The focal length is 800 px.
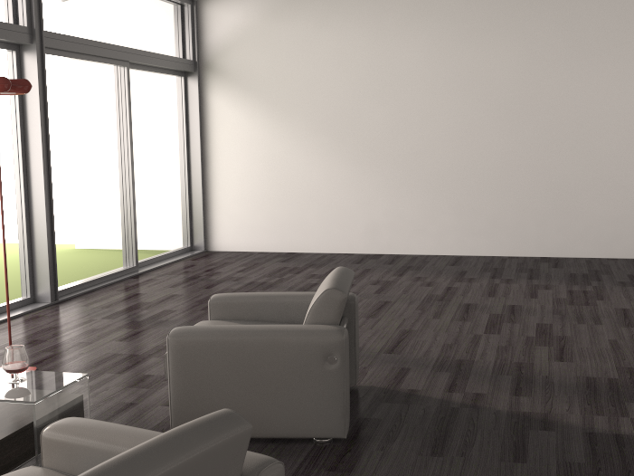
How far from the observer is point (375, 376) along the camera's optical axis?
4.76 metres

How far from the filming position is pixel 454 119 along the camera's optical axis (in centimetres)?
915

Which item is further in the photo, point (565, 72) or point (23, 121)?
point (565, 72)

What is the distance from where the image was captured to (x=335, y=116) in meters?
9.54

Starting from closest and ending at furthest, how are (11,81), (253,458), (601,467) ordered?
(253,458), (601,467), (11,81)

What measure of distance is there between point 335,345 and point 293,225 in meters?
6.25

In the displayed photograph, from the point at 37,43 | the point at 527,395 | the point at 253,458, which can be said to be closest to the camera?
the point at 253,458

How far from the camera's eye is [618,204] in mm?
8760

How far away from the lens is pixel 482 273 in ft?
26.5

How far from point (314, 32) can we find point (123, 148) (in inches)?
105

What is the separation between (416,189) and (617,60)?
2655mm

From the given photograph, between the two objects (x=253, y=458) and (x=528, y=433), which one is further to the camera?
(x=528, y=433)

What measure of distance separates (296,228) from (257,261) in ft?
2.81

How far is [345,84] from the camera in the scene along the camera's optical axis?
945 centimetres

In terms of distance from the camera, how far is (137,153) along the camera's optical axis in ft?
33.9

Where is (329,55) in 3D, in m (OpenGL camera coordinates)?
(0.15, 2.16, -9.47)

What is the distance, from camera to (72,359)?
534 centimetres

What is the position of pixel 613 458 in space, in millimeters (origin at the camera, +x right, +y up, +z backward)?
(1296, -963, -3453)

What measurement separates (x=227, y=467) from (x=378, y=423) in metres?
2.00

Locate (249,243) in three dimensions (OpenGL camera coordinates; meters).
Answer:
(-0.84, -0.07, -10.06)

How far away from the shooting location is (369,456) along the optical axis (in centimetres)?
358

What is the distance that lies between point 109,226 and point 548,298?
603cm

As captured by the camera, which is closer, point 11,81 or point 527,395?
point 527,395
